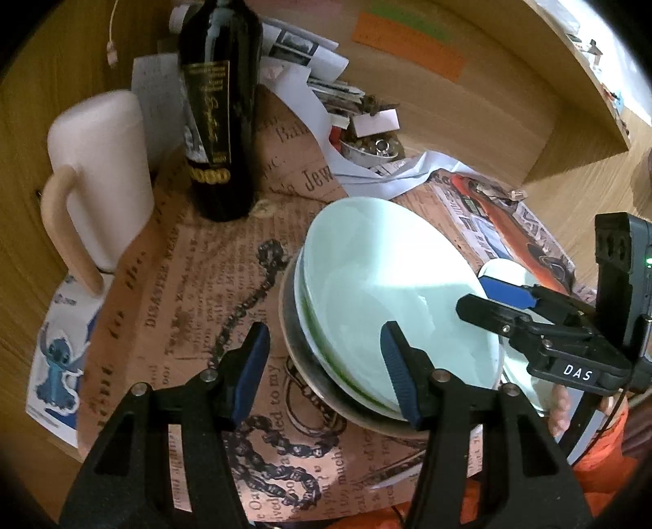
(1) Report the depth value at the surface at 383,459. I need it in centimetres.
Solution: Depth: 12.0 cm.
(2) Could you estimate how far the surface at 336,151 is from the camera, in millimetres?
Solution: Roughly 312 mm from the viewpoint.
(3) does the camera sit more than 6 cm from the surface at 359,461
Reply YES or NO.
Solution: YES.
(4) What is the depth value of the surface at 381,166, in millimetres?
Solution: Close to 342 mm.
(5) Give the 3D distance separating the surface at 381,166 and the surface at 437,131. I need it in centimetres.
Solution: My estimate is 17.3 cm.
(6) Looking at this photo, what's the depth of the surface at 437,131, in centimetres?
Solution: It's roughly 39.1 cm from the lens.
